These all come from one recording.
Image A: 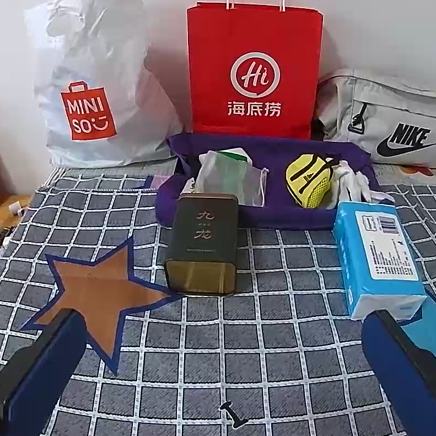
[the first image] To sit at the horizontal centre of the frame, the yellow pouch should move left.
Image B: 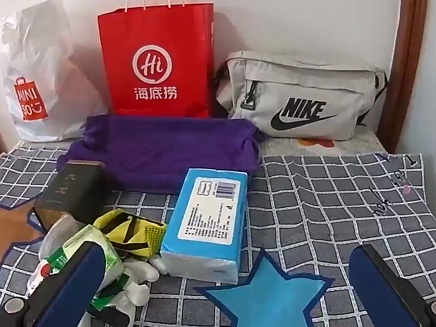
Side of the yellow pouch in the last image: left.
